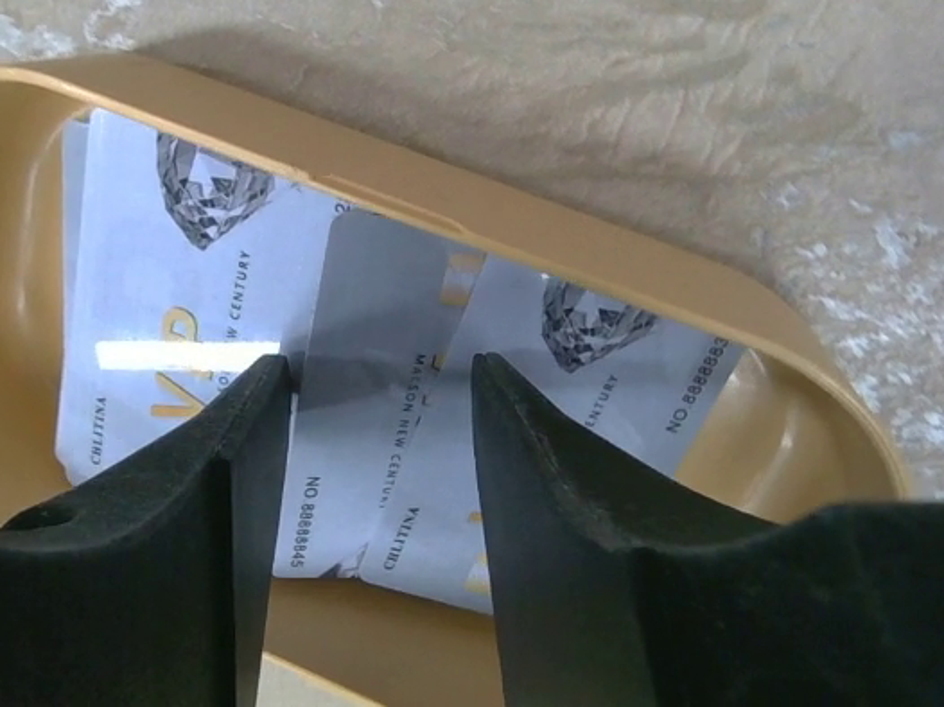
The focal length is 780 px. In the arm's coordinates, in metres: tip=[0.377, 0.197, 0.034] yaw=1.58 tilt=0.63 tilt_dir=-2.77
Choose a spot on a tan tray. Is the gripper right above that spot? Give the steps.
Tan tray: pixel (794, 451)
Where the gripper would land: (379, 368)
Offset right in the image ≈ 0.079 m
Offset up in the image ≈ -0.017 m
Image right, in the arm's axes = (cos(yaw), sin(yaw)) = (cos(1.58), sin(1.58)) = (-0.009, 1.000)
Image up, in the arm's axes = (-sin(yaw), cos(yaw)) = (-1.000, -0.009)
Move = offset right × image right + offset up × image up = 0.079 × (-0.009, 1.000) + (-0.017) × (-1.000, -0.009) = (0.016, 0.079) m
New position = tip + move = (0.377, 0.197) + (0.016, 0.079) = (0.393, 0.276) m
Length of the move = √(0.016² + 0.079²) = 0.081 m
Lined up (within 0.02 m)? 0.081 ≥ 0.02, so no
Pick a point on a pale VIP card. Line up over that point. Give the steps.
Pale VIP card: pixel (629, 370)
Where the gripper would land: (379, 368)
Offset right in the image ≈ 0.046 m
Offset up in the image ≈ 0.000 m
Image right, in the arm's axes = (cos(yaw), sin(yaw)) = (cos(1.58), sin(1.58)) = (-0.009, 1.000)
Image up, in the arm's axes = (-sin(yaw), cos(yaw)) = (-1.000, -0.009)
Move = offset right × image right + offset up × image up = 0.046 × (-0.009, 1.000) + 0.000 × (-1.000, -0.009) = (0.000, 0.046) m
New position = tip + move = (0.377, 0.197) + (0.000, 0.046) = (0.377, 0.243) m
Length of the move = √(0.000² + 0.046²) = 0.046 m
Lined up before the move (within 0.02 m)? 0.046 ≥ 0.02, so no
